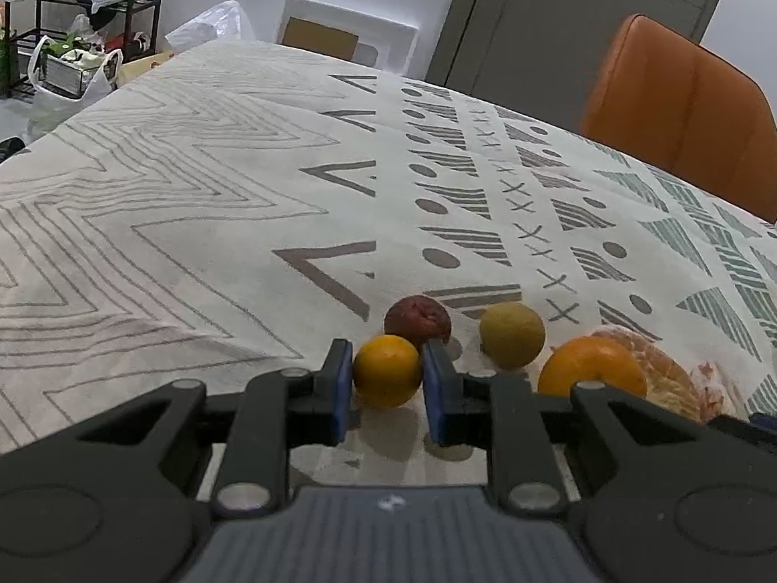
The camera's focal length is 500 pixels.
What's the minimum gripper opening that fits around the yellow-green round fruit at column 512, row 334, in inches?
Approx. 1 inch.

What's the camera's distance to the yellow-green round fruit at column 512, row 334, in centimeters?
Approx. 19 centimeters.

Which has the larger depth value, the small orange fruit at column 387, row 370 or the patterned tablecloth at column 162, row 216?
The patterned tablecloth.

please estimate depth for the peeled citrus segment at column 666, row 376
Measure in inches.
Approx. 8 inches.

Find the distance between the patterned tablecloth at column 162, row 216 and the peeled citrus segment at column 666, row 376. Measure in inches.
Approx. 9 inches.

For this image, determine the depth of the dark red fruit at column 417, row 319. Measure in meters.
Approx. 0.18 meters.

